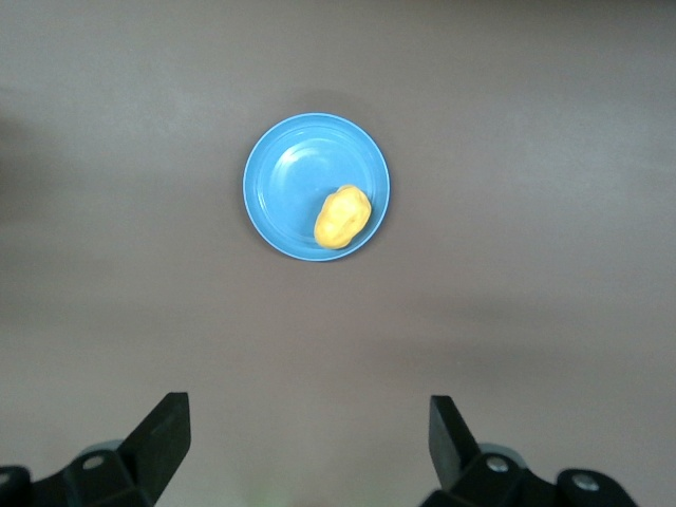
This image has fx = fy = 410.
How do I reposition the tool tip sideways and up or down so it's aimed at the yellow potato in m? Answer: 0.02 meters to the right and 0.07 meters up, roughly.
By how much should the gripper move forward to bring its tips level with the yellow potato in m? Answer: 0.38 meters or so.
